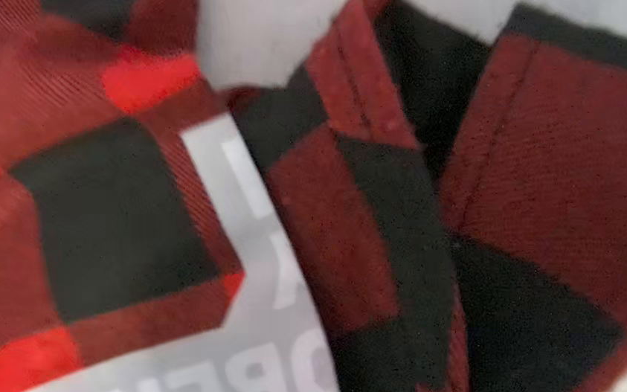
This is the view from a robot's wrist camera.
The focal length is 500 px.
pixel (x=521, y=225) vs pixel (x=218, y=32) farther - Pixel (x=218, y=32)
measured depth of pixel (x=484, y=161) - 10.6 centimeters
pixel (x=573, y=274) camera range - 9.8 centimeters
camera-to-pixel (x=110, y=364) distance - 10.5 centimeters
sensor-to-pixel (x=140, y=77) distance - 11.1 centimeters
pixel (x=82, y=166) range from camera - 10.8 centimeters
